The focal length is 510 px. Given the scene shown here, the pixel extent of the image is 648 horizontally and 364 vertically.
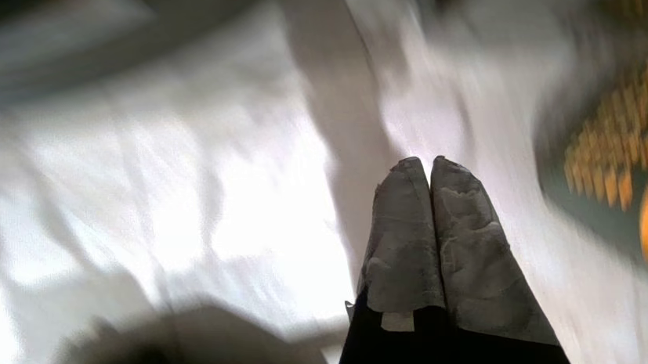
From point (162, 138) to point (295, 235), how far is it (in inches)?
8.70

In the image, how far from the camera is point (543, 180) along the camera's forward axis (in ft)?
2.19

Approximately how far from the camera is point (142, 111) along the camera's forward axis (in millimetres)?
709

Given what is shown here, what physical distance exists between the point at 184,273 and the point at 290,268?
145 millimetres

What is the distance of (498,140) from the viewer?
689 millimetres

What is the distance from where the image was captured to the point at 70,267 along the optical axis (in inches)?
28.82

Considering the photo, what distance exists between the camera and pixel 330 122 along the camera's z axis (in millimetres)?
701

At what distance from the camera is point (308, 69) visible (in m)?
0.70

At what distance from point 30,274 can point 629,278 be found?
84.4 cm

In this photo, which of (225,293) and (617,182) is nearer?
(617,182)

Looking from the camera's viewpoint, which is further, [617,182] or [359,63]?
[359,63]

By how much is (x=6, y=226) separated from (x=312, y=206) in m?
0.41

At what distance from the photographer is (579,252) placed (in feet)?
2.27

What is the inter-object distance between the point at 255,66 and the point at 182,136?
0.446 ft

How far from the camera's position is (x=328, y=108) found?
700mm

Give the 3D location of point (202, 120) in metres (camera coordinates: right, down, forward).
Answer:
(-0.161, -0.082, 0.705)

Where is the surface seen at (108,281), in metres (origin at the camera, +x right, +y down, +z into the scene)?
(-0.294, 0.139, 0.730)

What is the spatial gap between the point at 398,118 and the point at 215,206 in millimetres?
278

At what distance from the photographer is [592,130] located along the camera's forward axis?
562 mm

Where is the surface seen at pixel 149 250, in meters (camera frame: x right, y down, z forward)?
(-0.237, 0.095, 0.725)

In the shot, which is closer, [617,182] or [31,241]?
[617,182]
